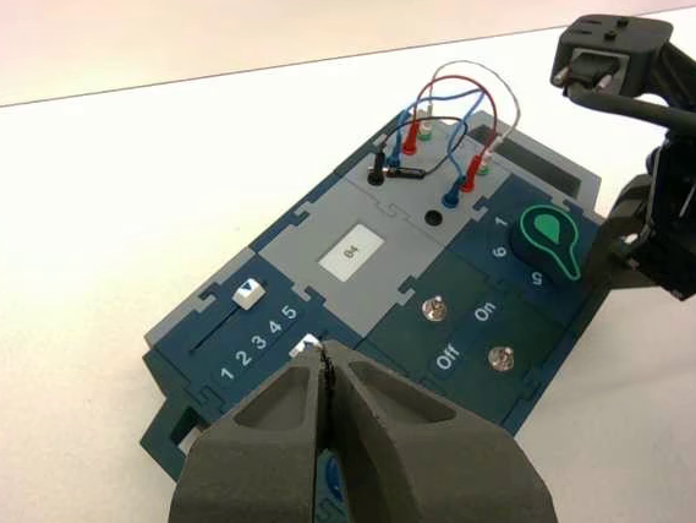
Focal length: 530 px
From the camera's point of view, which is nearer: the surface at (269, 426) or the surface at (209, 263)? surface at (269, 426)
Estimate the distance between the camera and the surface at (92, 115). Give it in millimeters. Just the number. 556
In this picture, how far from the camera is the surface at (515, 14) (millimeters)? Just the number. 681
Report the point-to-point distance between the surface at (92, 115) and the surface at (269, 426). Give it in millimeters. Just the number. 571
